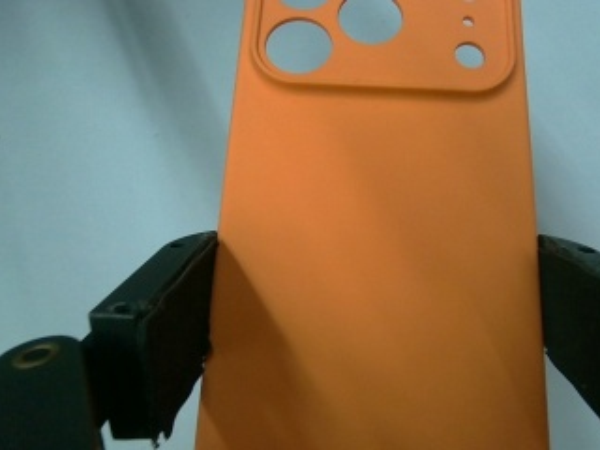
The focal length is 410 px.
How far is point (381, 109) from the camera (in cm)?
8.9
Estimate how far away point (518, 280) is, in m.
0.08
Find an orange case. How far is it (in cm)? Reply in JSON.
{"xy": [379, 342], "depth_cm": 7.9}
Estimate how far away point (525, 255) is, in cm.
8.3
